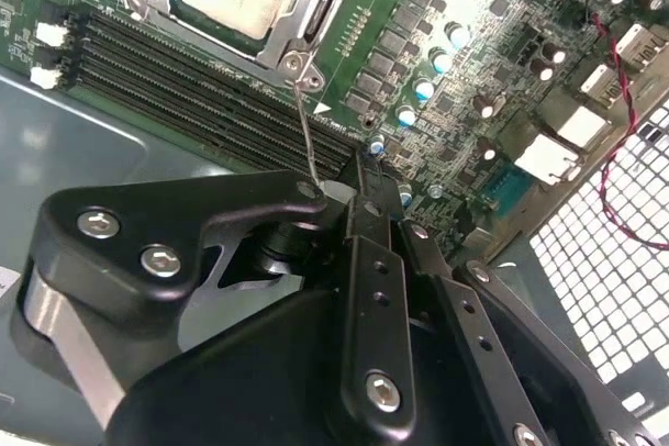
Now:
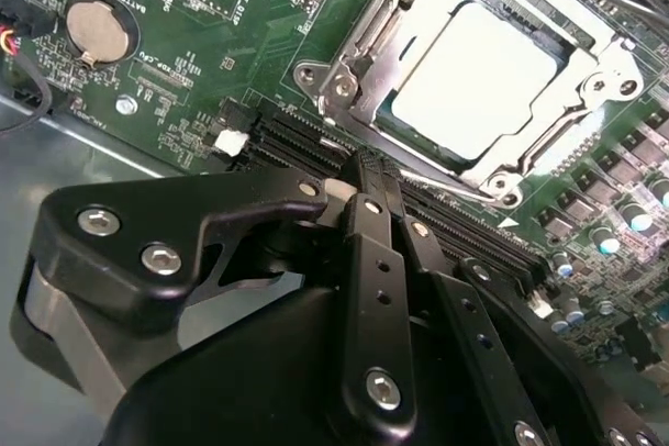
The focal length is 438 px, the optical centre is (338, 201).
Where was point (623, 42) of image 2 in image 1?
out of view
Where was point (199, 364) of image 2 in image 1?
on the gripper
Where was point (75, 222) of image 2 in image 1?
on the gripper
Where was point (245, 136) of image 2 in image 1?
[63, 30]
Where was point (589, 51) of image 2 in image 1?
out of view
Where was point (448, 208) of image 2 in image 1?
[265, 96]
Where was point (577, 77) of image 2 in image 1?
out of view
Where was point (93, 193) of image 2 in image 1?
on the gripper
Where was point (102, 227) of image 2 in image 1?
on the gripper
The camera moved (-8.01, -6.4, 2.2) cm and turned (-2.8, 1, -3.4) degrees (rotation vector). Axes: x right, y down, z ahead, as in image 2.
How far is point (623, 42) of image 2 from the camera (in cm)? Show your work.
In image 1: out of view, so can't triangulate
Estimated depth ≈ 13.3 cm
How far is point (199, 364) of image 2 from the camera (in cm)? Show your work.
In image 1: it moves with the camera, so can't triangulate
Estimated depth ≈ 6.1 cm
